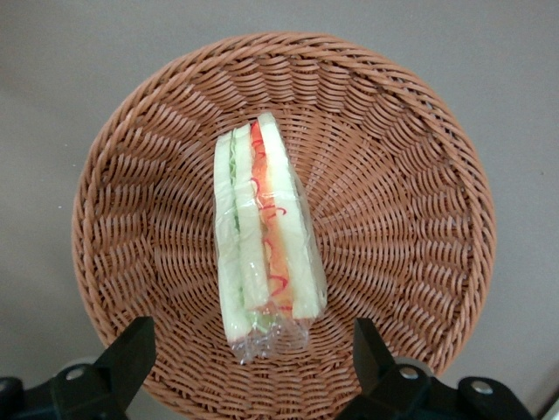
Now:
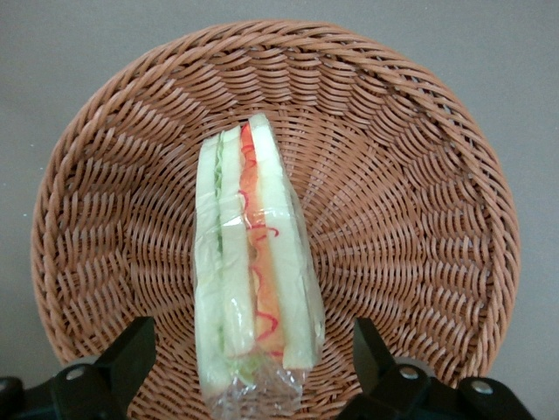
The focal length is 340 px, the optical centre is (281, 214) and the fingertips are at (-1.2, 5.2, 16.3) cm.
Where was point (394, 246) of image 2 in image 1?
[387, 227]
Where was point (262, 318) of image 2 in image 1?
[274, 279]
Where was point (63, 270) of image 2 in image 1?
[98, 252]
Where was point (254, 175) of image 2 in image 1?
[264, 165]
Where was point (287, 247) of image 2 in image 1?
[293, 222]
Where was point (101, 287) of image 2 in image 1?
[130, 268]
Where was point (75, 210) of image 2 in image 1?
[108, 200]
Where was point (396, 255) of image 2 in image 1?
[390, 236]
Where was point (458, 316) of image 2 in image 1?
[445, 287]
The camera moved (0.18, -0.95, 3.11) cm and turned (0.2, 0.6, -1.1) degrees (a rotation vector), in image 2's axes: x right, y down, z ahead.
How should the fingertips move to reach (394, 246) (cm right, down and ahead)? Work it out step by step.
Same point in image 1: (387, 227)
Lens distortion: small
With the camera's turn undone = (387, 227) rotated by (-0.2, -0.6, 1.1) degrees = (383, 230)
Shift in y = 230 - 246 = -16 px
Pixels from centre = 230 - 214 = 16 px
Depth = (focal length * move down - pixels from centre * move ahead) / shift = (340 * (-0.95) - 16 * 3.11) / (-16) = (-323 - 49.76) / (-16) = -372.76 / (-16) = 23.3 cm
Right of the camera = (x - centre x) * depth / focal length = (394 - 281) * 23.3 / 340 = 7.7 cm
Down from the camera = (y - centre y) * depth / focal length = (246 - 214) * 23.3 / 340 = 2.2 cm
Offset = (right, down, depth) - fingertips = (7.7, 2.2, 23.3) - (-1.2, 5.2, 16.3) = (8.9, -3.0, 7.0) cm
If I closed now, would that point be between the fingertips? no
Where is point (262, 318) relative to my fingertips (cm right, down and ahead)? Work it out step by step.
Same point in image 1: (274, 279)
Lens distortion: small
With the camera's turn undone = (274, 279) rotated by (-0.2, -0.6, 1.1) degrees = (269, 280)
Shift in y = 280 - 318 = -38 px
Pixels from centre = 280 - 214 = 66 px
Depth = (focal length * move down - pixels from centre * move ahead) / shift = (340 * (-0.95) - 66 * 3.11) / (-38) = (-323 - 205.26) / (-38) = -528.26 / (-38) = 13.9 cm
Right of the camera = (x - centre x) * depth / focal length = (262 - 281) * 13.9 / 340 = -0.8 cm
Down from the camera = (y - centre y) * depth / focal length = (318 - 214) * 13.9 / 340 = 4.3 cm
Offset = (right, down, depth) - fingertips = (-0.8, 4.3, 13.9) - (-1.2, 5.2, 16.3) = (0.4, -0.9, -2.4) cm
If I closed now, would that point be between the fingertips? maybe
